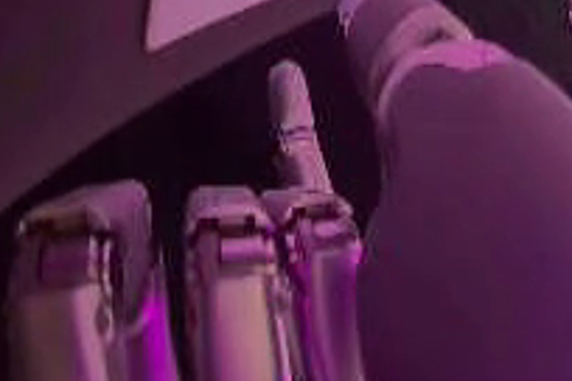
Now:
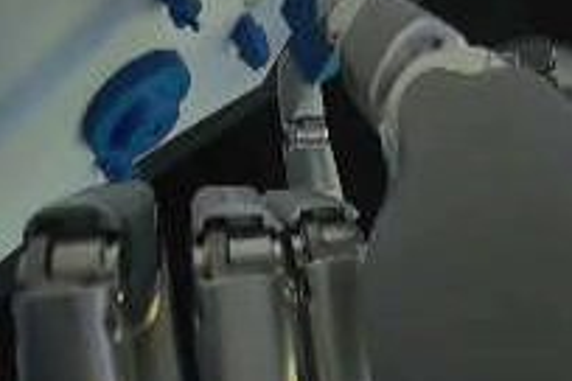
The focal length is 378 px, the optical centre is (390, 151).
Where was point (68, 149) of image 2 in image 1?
out of view
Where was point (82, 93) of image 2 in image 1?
out of view
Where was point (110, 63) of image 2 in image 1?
out of view
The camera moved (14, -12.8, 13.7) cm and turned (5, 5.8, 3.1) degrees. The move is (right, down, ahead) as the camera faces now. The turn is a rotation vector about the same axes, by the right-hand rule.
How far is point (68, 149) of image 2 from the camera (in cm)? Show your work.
In image 1: out of view, so can't triangulate
Depth by eye ≈ 14.8 cm
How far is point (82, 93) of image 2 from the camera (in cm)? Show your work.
In image 1: out of view, so can't triangulate
Depth by eye ≈ 13.1 cm
